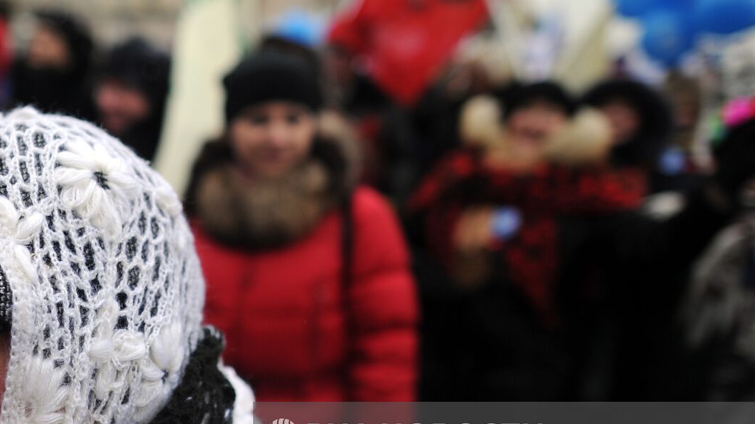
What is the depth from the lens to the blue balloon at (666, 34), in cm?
478.5
